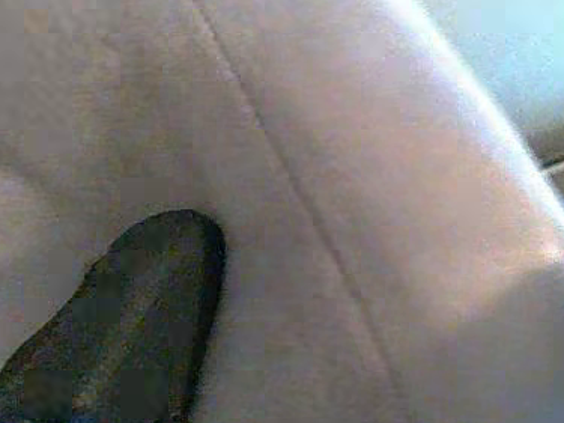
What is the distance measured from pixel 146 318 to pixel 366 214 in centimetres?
3.4

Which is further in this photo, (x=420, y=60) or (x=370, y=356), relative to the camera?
(x=420, y=60)

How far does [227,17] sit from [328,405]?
64 mm

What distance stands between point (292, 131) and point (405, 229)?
2.4cm

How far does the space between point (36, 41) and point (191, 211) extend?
0.140ft

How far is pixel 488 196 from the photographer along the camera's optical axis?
9.2 cm

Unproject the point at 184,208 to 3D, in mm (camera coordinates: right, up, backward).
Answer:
(-16, 1, -103)

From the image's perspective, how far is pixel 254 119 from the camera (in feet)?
0.326

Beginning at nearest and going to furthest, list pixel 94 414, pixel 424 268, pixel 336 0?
pixel 94 414 < pixel 424 268 < pixel 336 0

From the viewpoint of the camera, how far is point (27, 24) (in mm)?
110

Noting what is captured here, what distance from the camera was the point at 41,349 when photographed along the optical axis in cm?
6.8

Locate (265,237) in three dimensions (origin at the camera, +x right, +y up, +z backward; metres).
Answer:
(-0.002, -0.004, -0.096)

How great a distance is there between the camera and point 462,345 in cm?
8.1

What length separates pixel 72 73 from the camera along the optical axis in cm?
10.8

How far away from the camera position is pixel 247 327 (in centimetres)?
9.2

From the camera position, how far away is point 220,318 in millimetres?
95

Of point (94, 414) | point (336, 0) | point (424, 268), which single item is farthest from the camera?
point (336, 0)

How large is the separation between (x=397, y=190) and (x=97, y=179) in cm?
5.1

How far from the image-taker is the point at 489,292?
0.085 m

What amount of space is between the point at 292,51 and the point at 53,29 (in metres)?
0.041

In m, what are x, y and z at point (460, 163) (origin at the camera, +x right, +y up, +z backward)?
(0.028, 0.008, -0.094)

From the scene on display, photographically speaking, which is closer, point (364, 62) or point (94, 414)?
point (94, 414)
